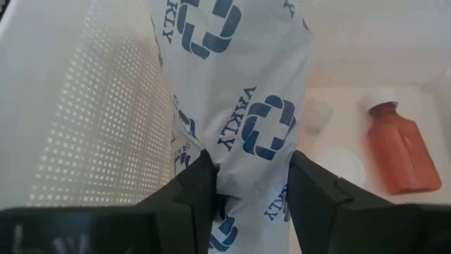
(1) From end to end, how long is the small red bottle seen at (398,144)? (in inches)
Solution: That's around 3.7 inches.
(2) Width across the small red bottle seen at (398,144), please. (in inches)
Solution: Maybe 2.0 inches.
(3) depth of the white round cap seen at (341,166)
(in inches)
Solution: About 9.3 inches.
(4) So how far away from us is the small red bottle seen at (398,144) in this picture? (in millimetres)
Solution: The depth is 231 millimetres.
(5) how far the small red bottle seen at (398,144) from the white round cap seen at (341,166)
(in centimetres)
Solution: Around 6.1 centimetres.
